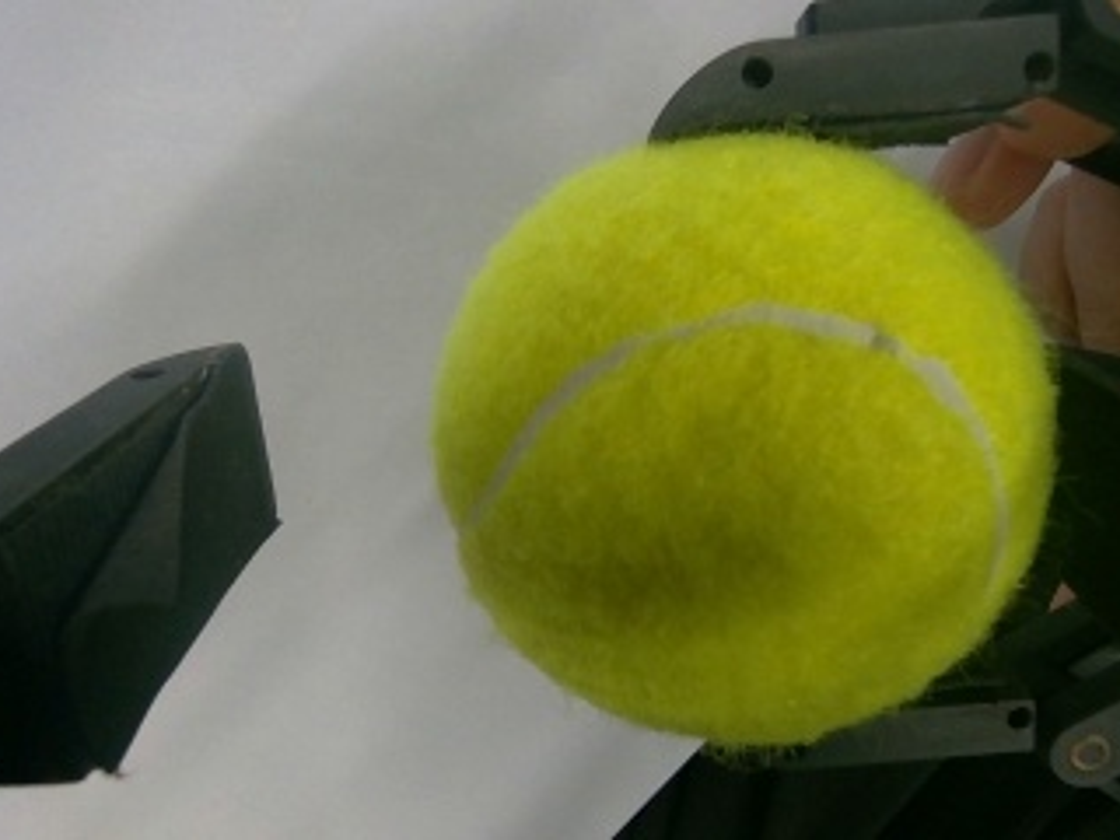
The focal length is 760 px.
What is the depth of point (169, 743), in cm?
17.5
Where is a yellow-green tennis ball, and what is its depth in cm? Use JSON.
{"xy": [743, 428], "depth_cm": 4.9}
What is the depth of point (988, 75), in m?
0.065
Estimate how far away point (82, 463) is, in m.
0.075
